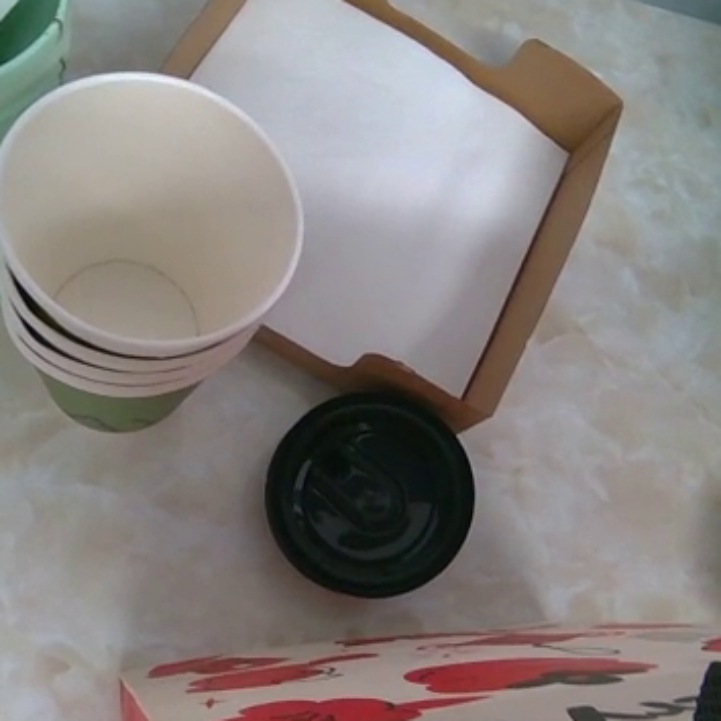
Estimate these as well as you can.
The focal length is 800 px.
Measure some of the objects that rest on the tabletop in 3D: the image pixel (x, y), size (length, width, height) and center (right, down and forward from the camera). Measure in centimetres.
1. black plastic lid: [371, 495], [8.6, 8.4, 4.7], [0.0, 6.2, 36.1] cm

